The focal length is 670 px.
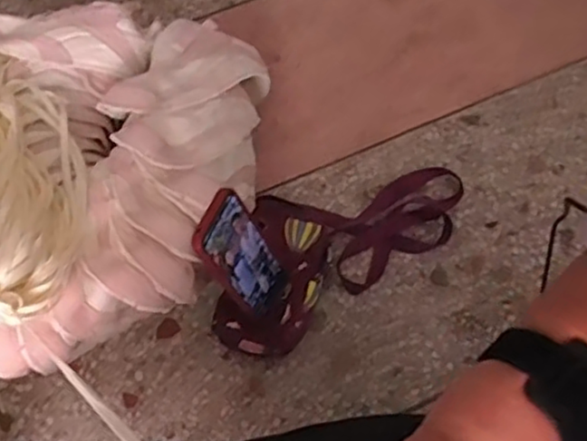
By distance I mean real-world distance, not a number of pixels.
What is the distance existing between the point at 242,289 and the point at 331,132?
313 millimetres

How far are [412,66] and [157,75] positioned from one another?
1.341 feet

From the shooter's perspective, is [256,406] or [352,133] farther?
[352,133]

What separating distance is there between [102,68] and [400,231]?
0.416 metres

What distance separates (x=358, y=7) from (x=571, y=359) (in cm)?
78.2

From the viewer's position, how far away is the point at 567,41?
109.6 cm

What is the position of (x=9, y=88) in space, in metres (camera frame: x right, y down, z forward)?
(-0.326, -0.151, 0.760)

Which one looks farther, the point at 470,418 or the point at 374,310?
the point at 374,310

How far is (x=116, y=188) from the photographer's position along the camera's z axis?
2.337 feet

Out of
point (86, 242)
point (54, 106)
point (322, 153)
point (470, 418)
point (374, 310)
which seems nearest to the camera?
point (470, 418)

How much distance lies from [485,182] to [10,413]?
0.654m

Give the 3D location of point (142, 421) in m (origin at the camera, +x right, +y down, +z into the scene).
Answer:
(-0.172, 0.229, 0.761)

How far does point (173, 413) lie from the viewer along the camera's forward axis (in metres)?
0.766

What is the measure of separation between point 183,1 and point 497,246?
57.3cm

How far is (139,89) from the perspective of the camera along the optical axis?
73.4 cm

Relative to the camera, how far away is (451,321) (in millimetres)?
826

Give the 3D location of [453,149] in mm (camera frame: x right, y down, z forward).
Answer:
(218, -97, 926)

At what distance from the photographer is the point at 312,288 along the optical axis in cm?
81.4

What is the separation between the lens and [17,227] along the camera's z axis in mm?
604

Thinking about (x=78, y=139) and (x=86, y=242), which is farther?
(x=78, y=139)

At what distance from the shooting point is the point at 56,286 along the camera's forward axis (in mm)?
636

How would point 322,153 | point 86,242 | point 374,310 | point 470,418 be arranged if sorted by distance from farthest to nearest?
1. point 322,153
2. point 374,310
3. point 86,242
4. point 470,418

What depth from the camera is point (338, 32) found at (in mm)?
969
